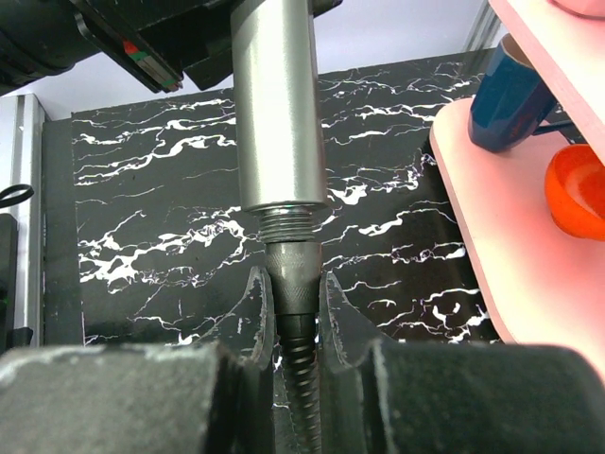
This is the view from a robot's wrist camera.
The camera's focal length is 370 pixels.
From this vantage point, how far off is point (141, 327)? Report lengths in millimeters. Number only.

320

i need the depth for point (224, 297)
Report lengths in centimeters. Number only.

34.2

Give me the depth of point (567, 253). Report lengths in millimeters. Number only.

367

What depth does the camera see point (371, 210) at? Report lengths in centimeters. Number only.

41.6

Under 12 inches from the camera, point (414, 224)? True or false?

False

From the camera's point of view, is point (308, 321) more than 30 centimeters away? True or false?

False

